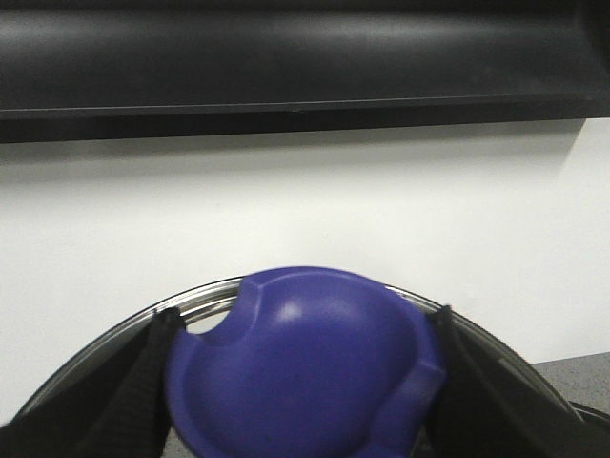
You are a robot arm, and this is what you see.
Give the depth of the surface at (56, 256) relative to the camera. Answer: 0.405 m
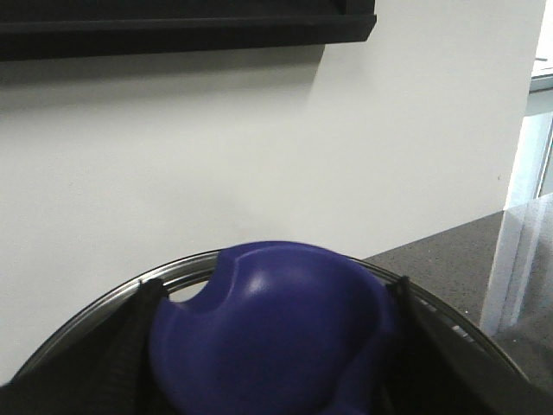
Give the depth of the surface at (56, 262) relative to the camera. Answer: 0.389 m
